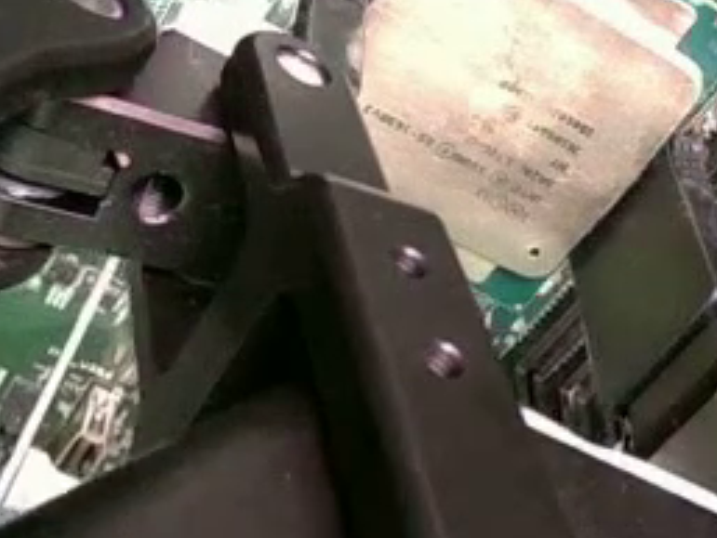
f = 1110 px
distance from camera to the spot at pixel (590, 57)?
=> about 14.2 cm
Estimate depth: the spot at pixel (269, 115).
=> about 10.6 cm
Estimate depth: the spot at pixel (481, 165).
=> about 15.3 cm
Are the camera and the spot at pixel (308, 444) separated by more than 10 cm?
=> nope
